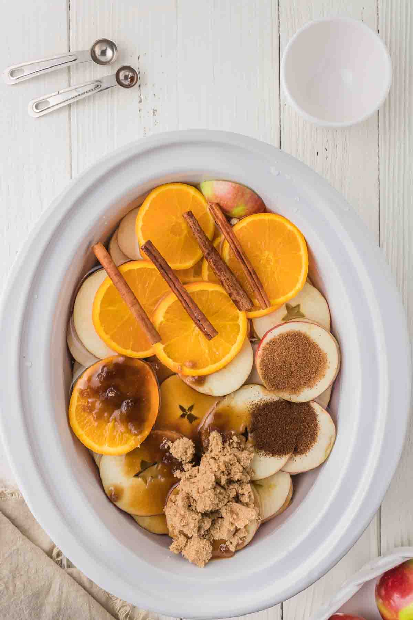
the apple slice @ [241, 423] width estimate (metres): 0.068
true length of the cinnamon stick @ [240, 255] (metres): 0.088
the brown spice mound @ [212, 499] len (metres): 0.094
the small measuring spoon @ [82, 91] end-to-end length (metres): 0.093
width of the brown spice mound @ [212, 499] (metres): 0.062
